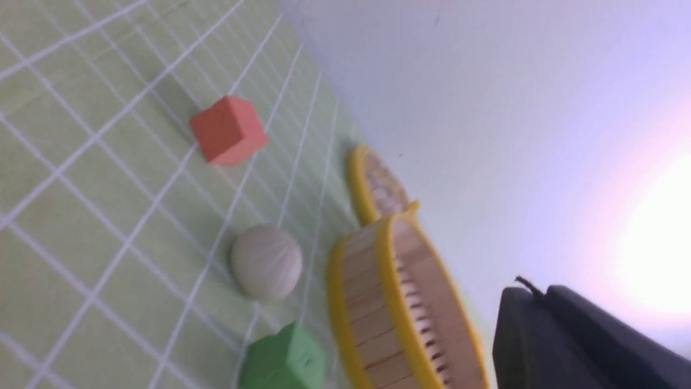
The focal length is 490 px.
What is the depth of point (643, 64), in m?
0.730
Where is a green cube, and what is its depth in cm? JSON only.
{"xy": [284, 365], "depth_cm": 27.5}
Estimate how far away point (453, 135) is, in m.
0.802
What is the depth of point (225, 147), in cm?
35.0
